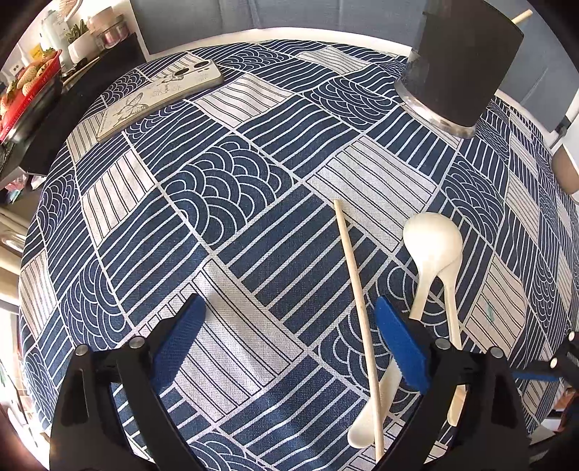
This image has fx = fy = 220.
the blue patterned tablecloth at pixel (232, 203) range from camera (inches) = 5.4
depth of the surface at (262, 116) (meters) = 0.168
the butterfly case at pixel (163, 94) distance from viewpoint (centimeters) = 18.0
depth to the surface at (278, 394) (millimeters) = 96
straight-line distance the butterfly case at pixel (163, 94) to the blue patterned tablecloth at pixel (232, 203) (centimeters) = 17.4
